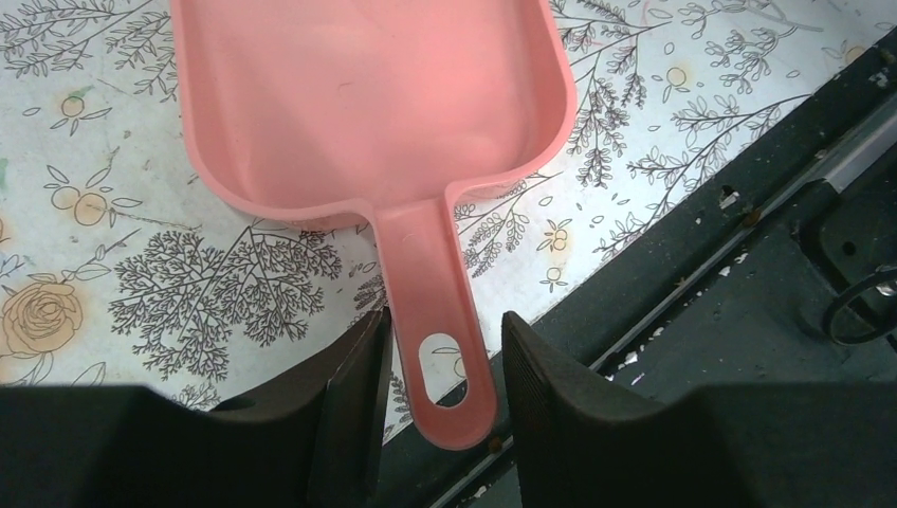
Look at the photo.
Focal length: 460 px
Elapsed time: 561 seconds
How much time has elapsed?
561 seconds
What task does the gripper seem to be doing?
It seems to be reaching to grasp the handle of a pink pan-like item.
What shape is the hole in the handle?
An elongated, rounded slot
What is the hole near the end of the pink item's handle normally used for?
It is normally used for hanging the item up.
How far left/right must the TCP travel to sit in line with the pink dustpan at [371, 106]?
30 millimeters to the left
